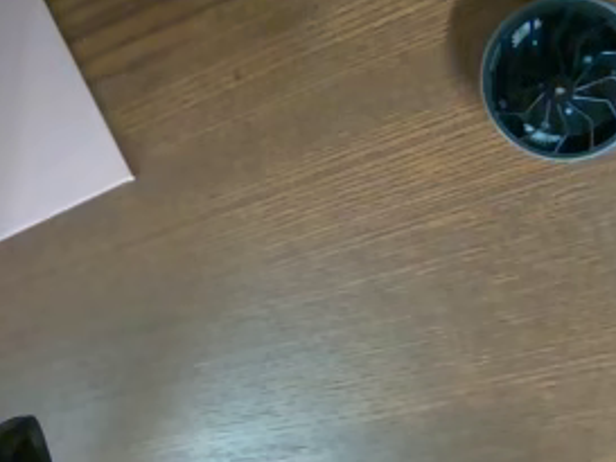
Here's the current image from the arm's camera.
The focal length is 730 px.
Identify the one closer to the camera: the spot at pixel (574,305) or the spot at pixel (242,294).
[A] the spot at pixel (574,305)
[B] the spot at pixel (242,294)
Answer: A
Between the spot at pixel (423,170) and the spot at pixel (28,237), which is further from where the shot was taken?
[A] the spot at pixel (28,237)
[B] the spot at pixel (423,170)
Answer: A
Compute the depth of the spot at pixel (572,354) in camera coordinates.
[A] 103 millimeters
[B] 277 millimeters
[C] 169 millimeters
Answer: B
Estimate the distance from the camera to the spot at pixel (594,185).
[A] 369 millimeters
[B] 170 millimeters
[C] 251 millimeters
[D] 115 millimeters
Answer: C
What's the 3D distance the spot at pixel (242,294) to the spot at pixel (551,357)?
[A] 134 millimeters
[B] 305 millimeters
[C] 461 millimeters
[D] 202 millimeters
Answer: A
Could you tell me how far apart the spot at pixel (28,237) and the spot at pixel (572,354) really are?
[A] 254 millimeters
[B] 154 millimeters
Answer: A
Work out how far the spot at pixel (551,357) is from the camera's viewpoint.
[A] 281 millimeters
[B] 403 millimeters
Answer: A
